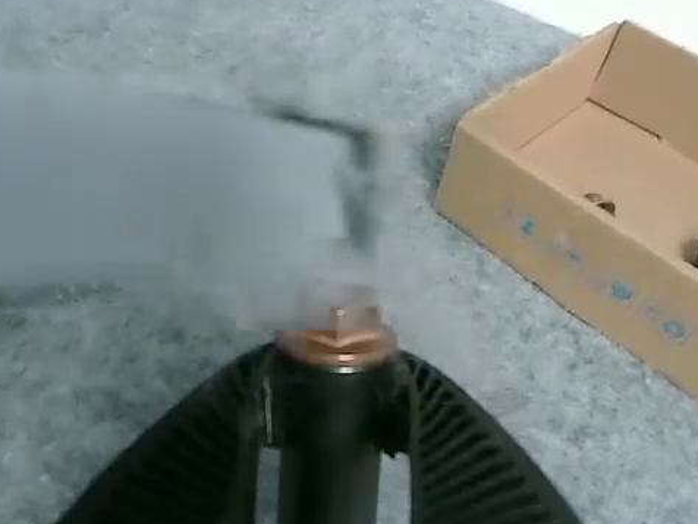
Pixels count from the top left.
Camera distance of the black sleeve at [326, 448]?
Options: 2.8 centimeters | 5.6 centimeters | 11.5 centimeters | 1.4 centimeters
11.5 centimeters
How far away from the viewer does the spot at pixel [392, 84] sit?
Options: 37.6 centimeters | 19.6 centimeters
37.6 centimeters
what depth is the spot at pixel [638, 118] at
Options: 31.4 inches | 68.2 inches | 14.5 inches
14.5 inches
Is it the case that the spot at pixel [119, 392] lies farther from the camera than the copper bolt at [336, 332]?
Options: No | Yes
Yes
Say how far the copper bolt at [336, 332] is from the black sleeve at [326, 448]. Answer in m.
0.020 meters
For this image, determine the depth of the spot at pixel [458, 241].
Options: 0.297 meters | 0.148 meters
0.297 meters
